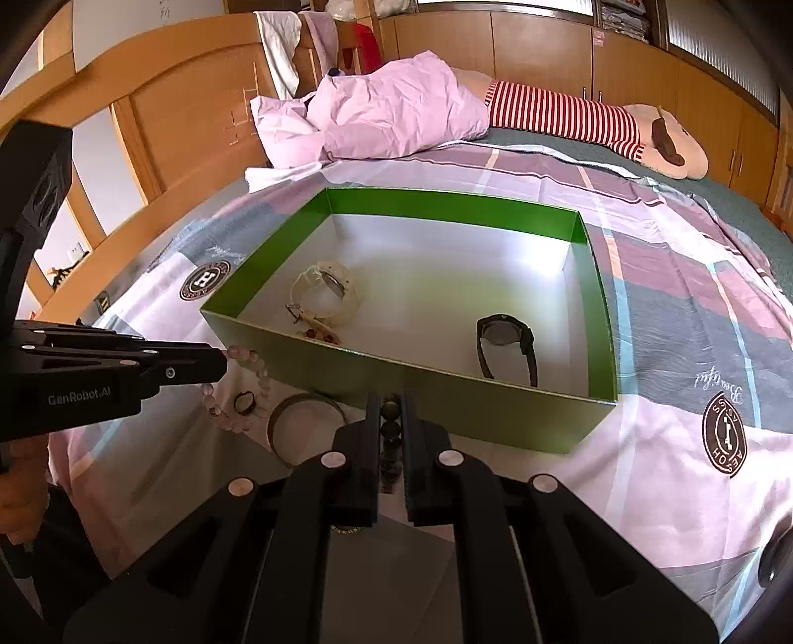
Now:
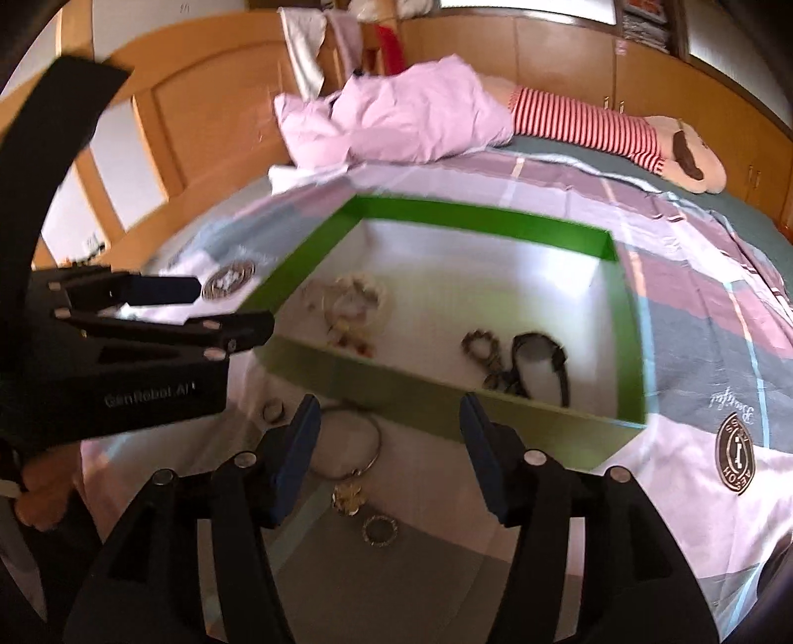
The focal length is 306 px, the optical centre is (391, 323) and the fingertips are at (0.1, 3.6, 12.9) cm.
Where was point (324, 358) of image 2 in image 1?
[292, 348]
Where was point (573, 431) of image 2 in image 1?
[542, 412]
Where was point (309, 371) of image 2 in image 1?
[278, 362]
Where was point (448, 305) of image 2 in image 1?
[419, 292]
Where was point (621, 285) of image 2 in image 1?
[591, 266]
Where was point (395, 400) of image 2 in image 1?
[364, 386]
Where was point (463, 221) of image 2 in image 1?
[434, 210]
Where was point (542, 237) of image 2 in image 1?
[514, 223]
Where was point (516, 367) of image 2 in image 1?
[481, 350]
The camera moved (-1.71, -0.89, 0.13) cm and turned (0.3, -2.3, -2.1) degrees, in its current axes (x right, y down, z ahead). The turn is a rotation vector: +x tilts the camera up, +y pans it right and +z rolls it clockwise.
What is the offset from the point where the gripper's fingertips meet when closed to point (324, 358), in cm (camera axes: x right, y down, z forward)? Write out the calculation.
In image 1: (292, 348)
Lens distortion: too large to triangulate
Estimated depth ≈ 17.8 cm
Right of the camera = (x - centre x) * depth / focal length = (324 - 391) * 17.8 / 306 = -3.9 cm
Down from the camera = (y - centre y) * depth / focal length = (358 - 323) * 17.8 / 306 = 2.0 cm
From the fingertips = (right, down, depth) - fingertips = (-3.9, 2.0, 17.8) - (0.1, 3.6, 12.9) = (-4.0, -1.6, 4.9) cm
If I closed now, would that point be between the fingertips? no
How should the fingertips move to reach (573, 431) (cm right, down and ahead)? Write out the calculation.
In image 1: (542, 412)
Lens distortion: too large to triangulate
Estimated depth ≈ 13.2 cm
Right of the camera ≈ 9.5 cm
Down from the camera ≈ 5.7 cm
From the fingertips = (right, down, depth) - fingertips = (9.5, 5.7, 13.2) - (0.1, 3.6, 12.9) = (9.4, 2.1, 0.3) cm
If I closed now, would that point be between the fingertips? no
